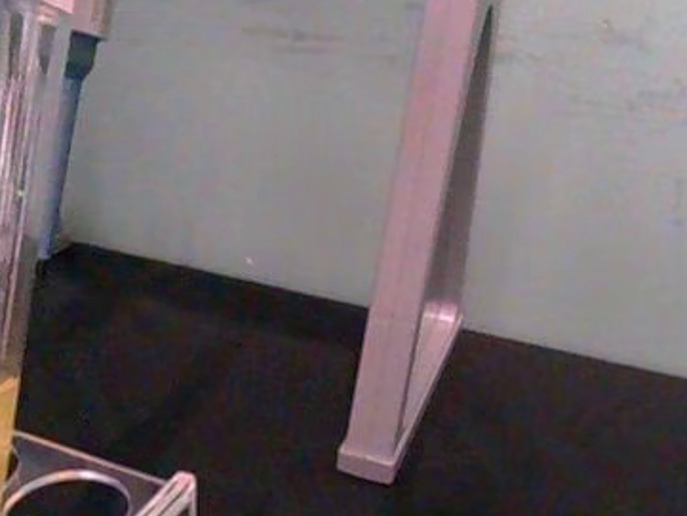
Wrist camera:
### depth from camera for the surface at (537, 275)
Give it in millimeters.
452 millimeters

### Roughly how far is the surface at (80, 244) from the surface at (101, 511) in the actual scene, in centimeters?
29 centimeters

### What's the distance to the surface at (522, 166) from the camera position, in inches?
17 inches

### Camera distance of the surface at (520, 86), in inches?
17 inches

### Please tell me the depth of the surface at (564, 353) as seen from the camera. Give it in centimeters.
45 centimeters

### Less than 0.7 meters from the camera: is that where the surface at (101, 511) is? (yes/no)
yes

